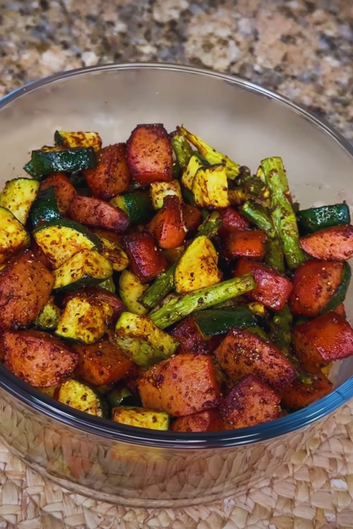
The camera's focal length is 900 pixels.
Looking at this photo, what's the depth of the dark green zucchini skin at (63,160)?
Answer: The camera is 41.5 centimetres from the dark green zucchini skin at (63,160).
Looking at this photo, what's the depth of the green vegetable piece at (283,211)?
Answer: The camera is 43.3 centimetres from the green vegetable piece at (283,211).
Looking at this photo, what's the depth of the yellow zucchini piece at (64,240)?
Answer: The camera is 38.6 centimetres from the yellow zucchini piece at (64,240).
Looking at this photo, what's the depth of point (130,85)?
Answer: The camera is 48.1 centimetres from point (130,85).
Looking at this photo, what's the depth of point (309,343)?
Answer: The camera is 38.6 centimetres from point (309,343).
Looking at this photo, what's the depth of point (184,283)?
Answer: The camera is 38.8 centimetres from point (184,283).
